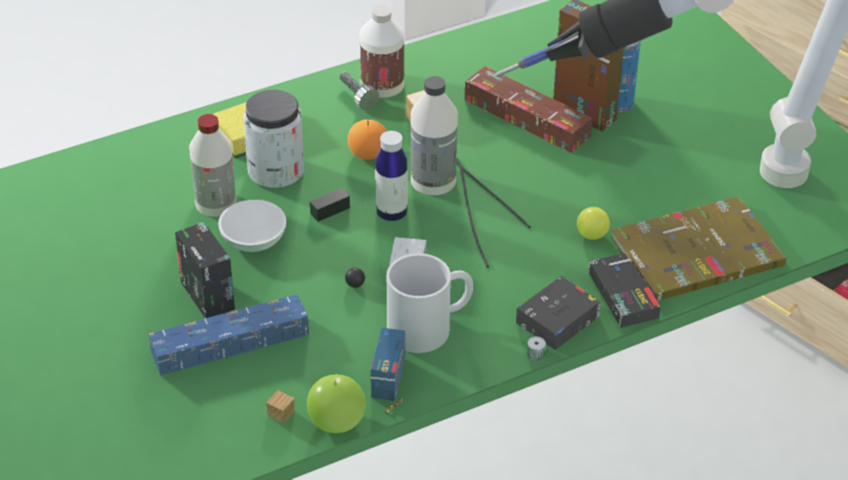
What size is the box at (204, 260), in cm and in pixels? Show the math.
True span: about 12.6 cm
Edges: (200, 223), (211, 316)
Span in the image = sqrt((211 - 200)^2 + (316 - 223)^2) = 94 px
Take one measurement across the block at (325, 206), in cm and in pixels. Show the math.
True span: about 6.3 cm
Edges: (310, 213), (349, 196)
Span in the image = sqrt((349 - 310)^2 + (213 - 196)^2) = 43 px
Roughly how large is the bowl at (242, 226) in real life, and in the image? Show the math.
True span: about 9.2 cm
Edges: (219, 226), (284, 226)
Span in the image = 284 - 219 = 65 px
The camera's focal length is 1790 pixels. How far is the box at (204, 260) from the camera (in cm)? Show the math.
Depth = focal length * true span / span in the image = 1790 * 12.6 / 94 = 239.9 cm
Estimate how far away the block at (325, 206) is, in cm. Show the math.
Depth = focal length * true span / span in the image = 1790 * 6.3 / 43 = 262.3 cm
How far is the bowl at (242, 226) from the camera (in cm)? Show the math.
Depth = focal length * true span / span in the image = 1790 * 9.2 / 65 = 253.4 cm
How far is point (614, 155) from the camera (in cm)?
269.1
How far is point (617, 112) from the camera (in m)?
2.74
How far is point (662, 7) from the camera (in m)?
2.39
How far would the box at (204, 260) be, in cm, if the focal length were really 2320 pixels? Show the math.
Depth = focal length * true span / span in the image = 2320 * 12.6 / 94 = 311.0 cm
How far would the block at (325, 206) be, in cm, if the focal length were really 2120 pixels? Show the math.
Depth = focal length * true span / span in the image = 2120 * 6.3 / 43 = 310.6 cm
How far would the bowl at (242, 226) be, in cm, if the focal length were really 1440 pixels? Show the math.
Depth = focal length * true span / span in the image = 1440 * 9.2 / 65 = 203.8 cm
